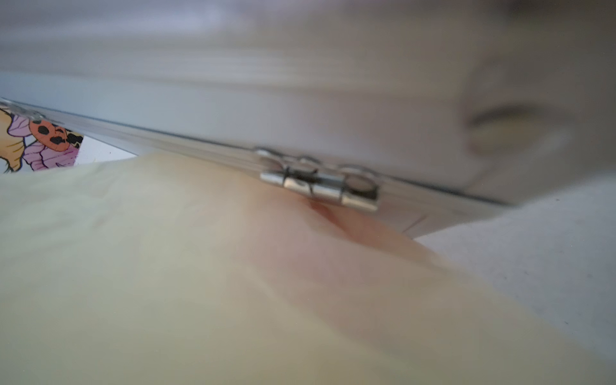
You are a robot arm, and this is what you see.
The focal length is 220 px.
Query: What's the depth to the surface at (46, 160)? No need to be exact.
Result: approximately 34 cm
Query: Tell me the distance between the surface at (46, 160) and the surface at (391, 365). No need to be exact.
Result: approximately 52 cm
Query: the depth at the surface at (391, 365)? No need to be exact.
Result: approximately 3 cm
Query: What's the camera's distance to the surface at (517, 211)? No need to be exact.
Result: approximately 14 cm
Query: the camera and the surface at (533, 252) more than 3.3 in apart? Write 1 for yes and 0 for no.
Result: 1
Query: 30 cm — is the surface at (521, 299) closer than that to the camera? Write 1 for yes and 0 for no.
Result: 1
